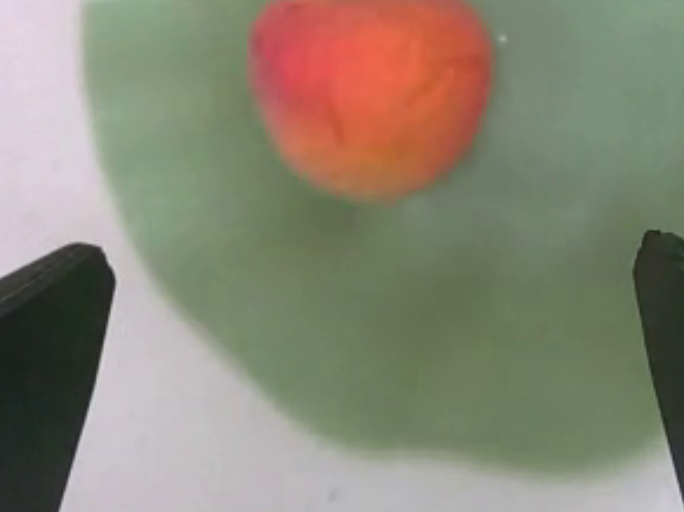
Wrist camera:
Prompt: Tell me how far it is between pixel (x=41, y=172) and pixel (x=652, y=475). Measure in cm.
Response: 25.0

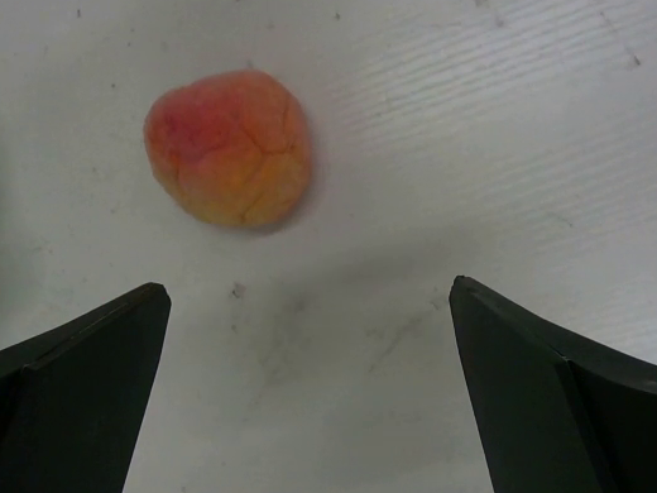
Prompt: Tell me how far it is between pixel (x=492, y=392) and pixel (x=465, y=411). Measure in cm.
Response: 12.9

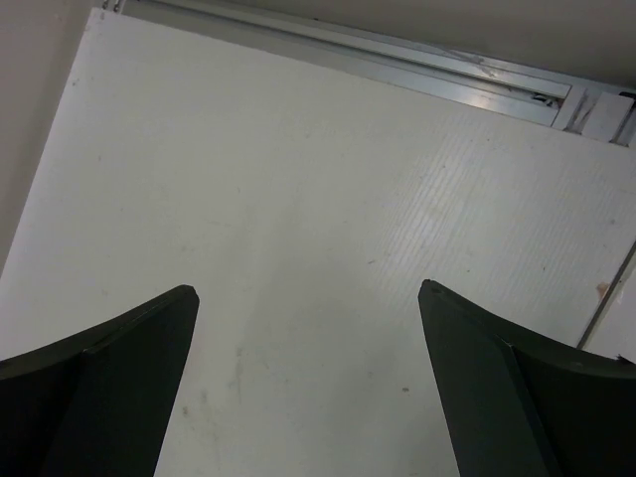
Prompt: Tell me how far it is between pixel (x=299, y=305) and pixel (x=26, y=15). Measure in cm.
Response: 53.5

